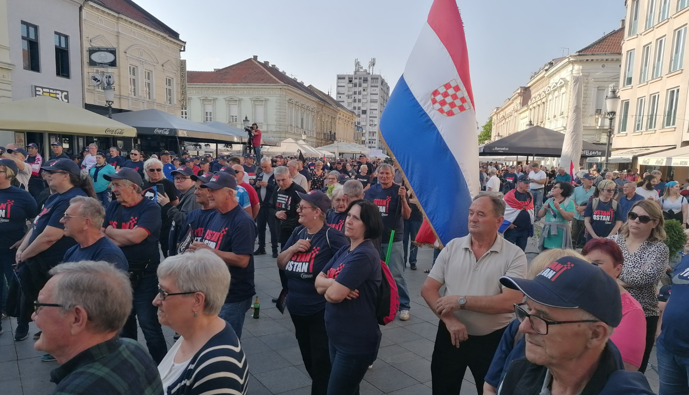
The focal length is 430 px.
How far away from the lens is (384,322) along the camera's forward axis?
310cm

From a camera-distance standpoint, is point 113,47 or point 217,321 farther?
point 113,47

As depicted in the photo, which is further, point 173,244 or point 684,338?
point 173,244

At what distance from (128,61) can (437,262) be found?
26.3 metres

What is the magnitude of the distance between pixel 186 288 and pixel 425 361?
321 centimetres

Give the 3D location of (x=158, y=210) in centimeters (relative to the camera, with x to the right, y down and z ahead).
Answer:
(-183, 12, 420)

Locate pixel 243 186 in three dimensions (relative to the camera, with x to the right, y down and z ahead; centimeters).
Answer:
(-170, -19, 719)

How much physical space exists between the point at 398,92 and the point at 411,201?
2649 millimetres

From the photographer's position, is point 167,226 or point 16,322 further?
point 167,226

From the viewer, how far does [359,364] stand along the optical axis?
2.89 metres

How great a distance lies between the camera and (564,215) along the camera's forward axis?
6922mm

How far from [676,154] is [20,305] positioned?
69.4 ft

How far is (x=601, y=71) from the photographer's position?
3688 cm

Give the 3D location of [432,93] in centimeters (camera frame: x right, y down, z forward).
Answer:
(101, -119, 488)

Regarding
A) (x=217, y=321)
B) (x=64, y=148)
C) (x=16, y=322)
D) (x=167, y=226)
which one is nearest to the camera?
(x=217, y=321)

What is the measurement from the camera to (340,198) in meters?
4.96

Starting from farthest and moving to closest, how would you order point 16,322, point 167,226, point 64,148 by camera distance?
point 64,148, point 167,226, point 16,322

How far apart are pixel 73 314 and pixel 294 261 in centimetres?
201

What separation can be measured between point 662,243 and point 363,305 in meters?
2.74

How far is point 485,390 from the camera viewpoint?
6.97ft

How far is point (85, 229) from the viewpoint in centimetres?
339

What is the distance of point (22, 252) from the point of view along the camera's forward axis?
163 inches

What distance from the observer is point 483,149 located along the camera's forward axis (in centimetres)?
1519
